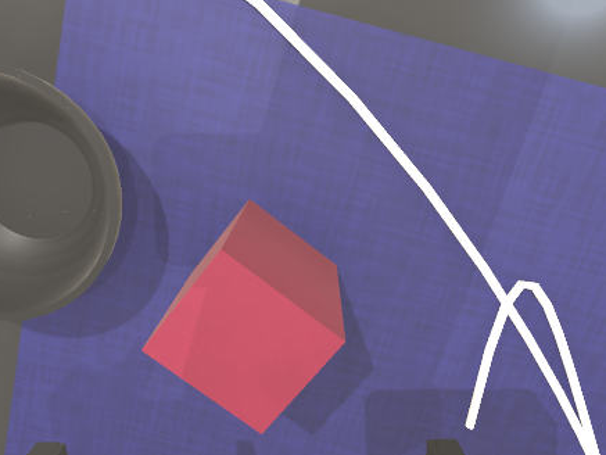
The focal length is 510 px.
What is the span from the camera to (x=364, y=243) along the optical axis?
0.211m

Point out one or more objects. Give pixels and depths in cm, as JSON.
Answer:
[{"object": "block", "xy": [253, 319], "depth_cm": 15.0}]

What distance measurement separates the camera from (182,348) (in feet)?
0.503

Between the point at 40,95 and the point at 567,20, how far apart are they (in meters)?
0.195

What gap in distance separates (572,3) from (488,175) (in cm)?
6.8

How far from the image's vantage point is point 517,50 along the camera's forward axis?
0.190 m

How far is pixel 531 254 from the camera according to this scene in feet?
0.690

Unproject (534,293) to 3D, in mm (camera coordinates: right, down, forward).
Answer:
(95, 27, 212)

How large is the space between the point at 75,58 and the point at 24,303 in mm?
95

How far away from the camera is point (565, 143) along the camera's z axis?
7.78 inches

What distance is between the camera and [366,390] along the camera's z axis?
0.753ft

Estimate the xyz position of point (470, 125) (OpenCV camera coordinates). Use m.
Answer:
(0.065, -0.040, 0.196)

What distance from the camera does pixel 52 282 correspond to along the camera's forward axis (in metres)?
0.198

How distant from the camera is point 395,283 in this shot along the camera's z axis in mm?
215
